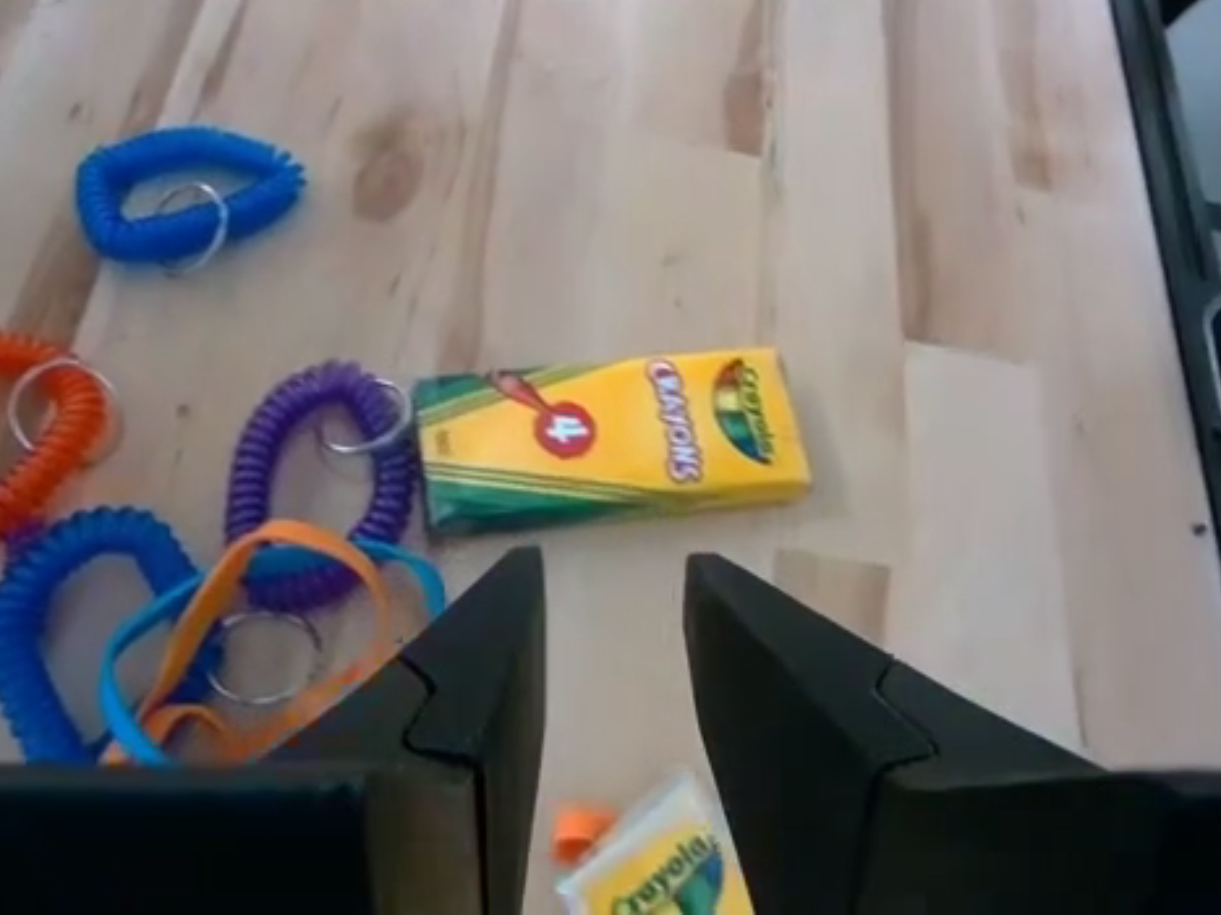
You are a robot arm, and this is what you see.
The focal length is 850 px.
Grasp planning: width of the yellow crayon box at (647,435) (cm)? ~3.9 centimetres
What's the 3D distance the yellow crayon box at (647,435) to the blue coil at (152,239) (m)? ~0.134 metres
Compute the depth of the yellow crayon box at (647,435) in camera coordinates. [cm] ~21.0 centimetres
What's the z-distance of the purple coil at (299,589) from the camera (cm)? ~18.7 centimetres
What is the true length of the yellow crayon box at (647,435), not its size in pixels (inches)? ~3.8 inches
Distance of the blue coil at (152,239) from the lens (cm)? ~21.3 centimetres
